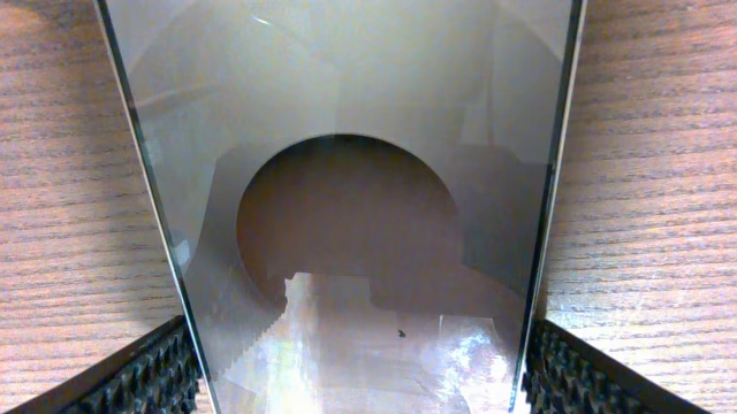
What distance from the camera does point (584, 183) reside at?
3.11 inches

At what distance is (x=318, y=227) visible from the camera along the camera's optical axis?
75 millimetres

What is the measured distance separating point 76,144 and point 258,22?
0.05 metres

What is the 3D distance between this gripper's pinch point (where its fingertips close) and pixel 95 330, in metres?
0.07

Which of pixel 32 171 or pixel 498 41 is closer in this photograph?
pixel 498 41

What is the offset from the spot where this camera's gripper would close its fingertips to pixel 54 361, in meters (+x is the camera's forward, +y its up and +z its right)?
(0.008, -0.009, -0.088)

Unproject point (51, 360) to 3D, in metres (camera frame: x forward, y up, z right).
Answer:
(0.104, -0.043, -0.090)

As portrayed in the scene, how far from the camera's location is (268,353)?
0.292ft

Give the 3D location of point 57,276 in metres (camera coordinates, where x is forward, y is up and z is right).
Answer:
(0.093, -0.017, -0.079)

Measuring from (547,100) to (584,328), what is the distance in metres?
0.06

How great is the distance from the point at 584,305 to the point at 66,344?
137 millimetres

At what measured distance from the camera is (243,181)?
0.236 ft

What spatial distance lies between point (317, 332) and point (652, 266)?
0.261ft

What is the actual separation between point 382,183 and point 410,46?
2.4 centimetres

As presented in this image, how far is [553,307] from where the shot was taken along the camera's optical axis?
9.2cm

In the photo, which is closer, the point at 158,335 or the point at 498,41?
the point at 498,41

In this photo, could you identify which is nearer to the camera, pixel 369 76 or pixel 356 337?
pixel 369 76

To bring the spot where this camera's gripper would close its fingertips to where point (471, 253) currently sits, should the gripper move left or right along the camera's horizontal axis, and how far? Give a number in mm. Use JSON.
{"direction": "right", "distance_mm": 21}

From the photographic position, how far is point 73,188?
0.08 meters

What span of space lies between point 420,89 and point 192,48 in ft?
0.13

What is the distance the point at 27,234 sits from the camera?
0.289ft

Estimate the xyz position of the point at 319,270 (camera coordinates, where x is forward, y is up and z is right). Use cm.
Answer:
(7.9, -1.3, -1.1)

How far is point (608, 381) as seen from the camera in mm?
64

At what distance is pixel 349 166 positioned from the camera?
70 millimetres
